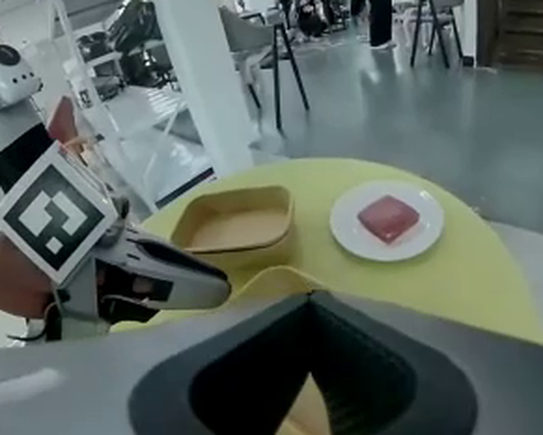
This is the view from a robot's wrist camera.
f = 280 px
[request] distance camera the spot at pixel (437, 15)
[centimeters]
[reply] 171.9cm.
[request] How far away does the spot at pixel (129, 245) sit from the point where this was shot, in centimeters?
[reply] 24.1cm.
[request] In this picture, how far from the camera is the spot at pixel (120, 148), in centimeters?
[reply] 140.3cm.
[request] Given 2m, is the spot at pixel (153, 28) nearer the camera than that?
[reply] Yes.
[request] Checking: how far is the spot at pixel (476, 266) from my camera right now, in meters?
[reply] 0.286m.
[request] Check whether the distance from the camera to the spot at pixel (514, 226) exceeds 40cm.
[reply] Yes.
